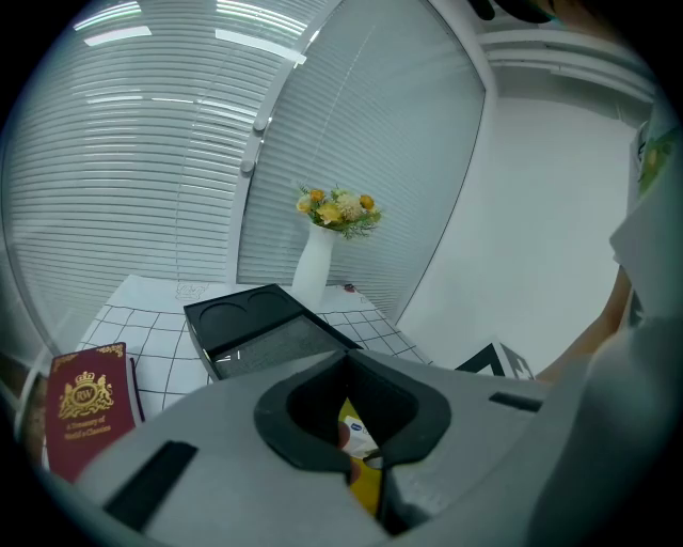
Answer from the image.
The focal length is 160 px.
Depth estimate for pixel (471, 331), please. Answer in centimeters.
78.3 cm
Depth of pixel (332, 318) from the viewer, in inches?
17.8 in
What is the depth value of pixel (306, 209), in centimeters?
35.3 cm
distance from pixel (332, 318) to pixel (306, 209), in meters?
0.299 m
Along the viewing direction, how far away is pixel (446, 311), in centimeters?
92.0 cm
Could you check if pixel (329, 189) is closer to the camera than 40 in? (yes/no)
yes
